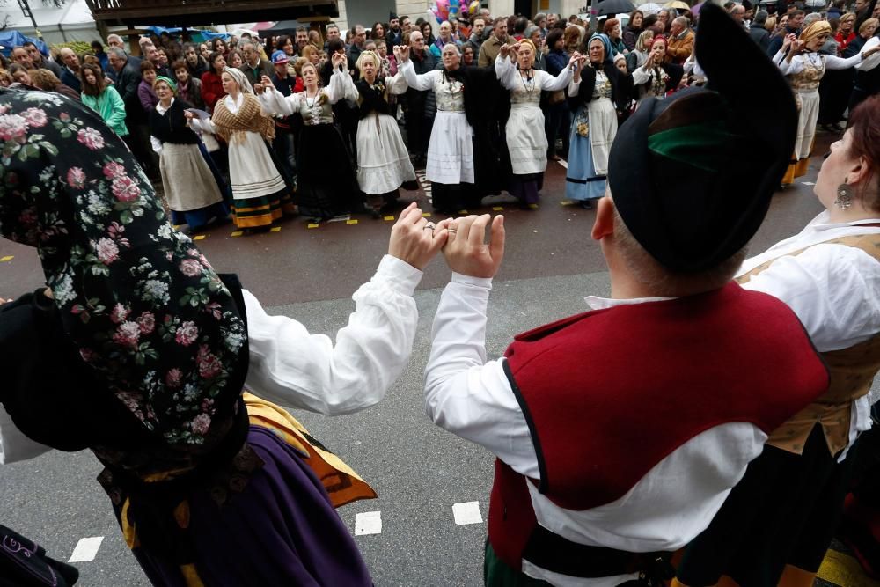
### Tell me the distance from the viewpoint to the red vest @ (x=645, y=392).
91.8 cm

